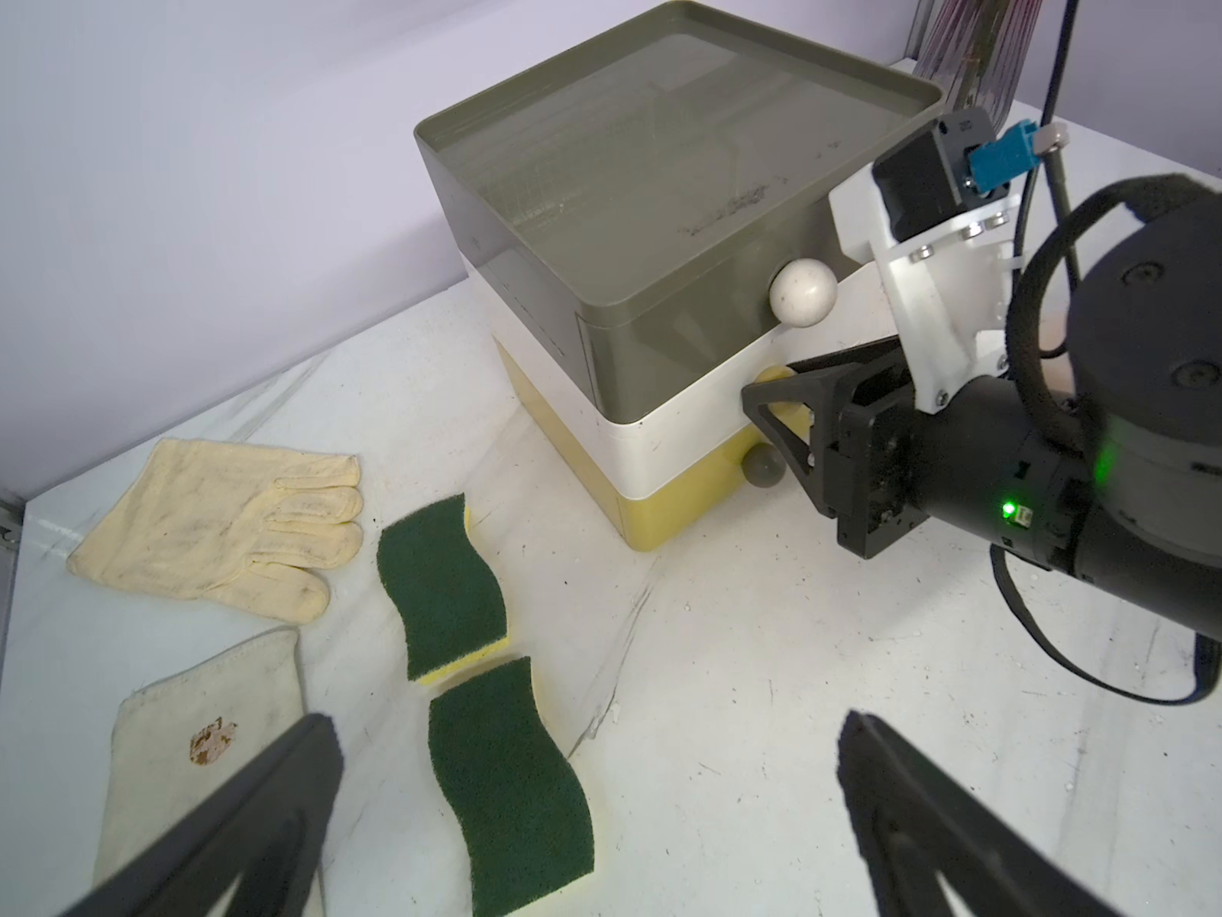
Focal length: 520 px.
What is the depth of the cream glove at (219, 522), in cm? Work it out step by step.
Physical size: about 14.1 cm
Opposite edges: (205, 599), (235, 442)
Size in pixels = sqrt((235 - 205)^2 + (599 - 442)^2) = 160 px
Depth = focal length * physical size / size in pixels = 520 * 14.1 / 160 = 45.8 cm
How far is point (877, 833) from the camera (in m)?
0.085
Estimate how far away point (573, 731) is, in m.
0.318
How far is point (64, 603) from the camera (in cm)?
42.6
